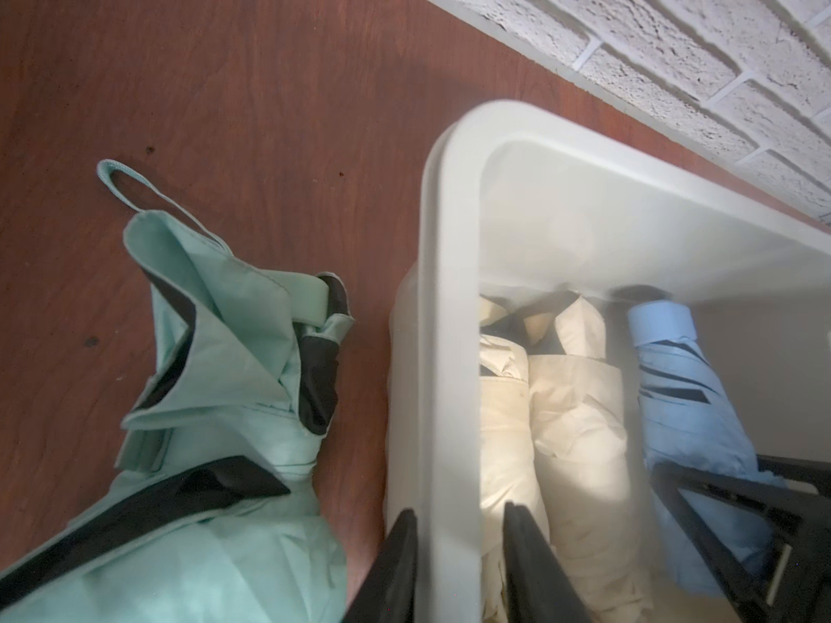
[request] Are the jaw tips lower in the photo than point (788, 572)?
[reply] no
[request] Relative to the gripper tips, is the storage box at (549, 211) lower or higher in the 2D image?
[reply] higher
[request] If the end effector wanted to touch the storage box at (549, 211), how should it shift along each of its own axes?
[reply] 1 inch right, 2 inches up, 3 inches forward
